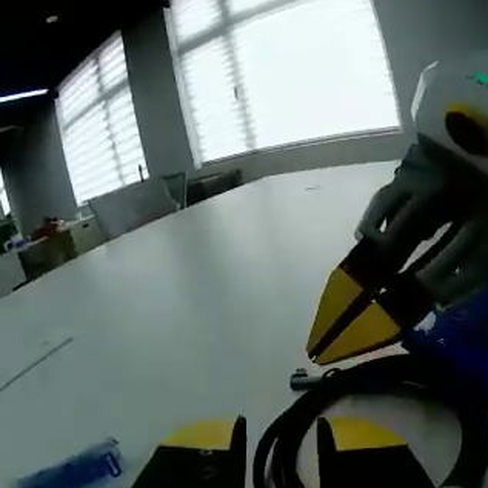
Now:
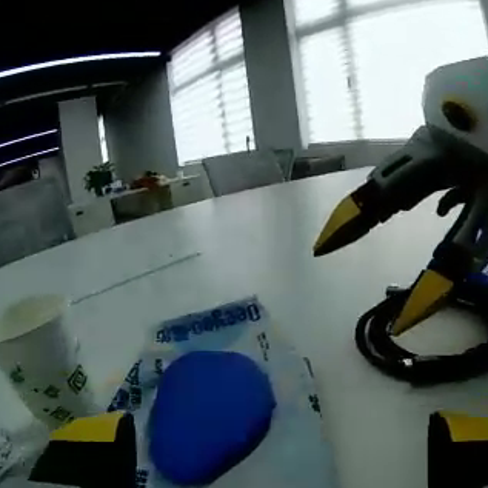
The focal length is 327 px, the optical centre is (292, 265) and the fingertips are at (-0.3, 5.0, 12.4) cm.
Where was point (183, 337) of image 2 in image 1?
out of view
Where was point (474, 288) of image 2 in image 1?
[427, 356]
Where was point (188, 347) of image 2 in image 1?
out of view
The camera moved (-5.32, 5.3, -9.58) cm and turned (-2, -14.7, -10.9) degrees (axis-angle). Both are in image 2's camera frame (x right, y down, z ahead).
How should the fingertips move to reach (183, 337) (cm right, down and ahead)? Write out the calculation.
Same point in image 1: out of view, so can't triangulate
Depth by eye: about 25.1 cm
Right of the camera: about -8.8 cm
Down from the camera: about 5.9 cm
Offset = (right, down, depth) - fingertips = (-8.8, 5.9, 25.1) - (-0.3, 5.0, 12.4) = (-8.5, 0.9, 12.7) cm
Between the fingers? no
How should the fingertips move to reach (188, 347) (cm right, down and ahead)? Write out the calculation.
Same point in image 1: out of view, so can't triangulate
Depth by eye: about 24.1 cm
Right of the camera: about -8.1 cm
Down from the camera: about 6.4 cm
Offset = (right, down, depth) - fingertips = (-8.1, 6.4, 24.1) - (-0.3, 5.0, 12.4) = (-7.8, 1.4, 11.7) cm
Between the fingers? no
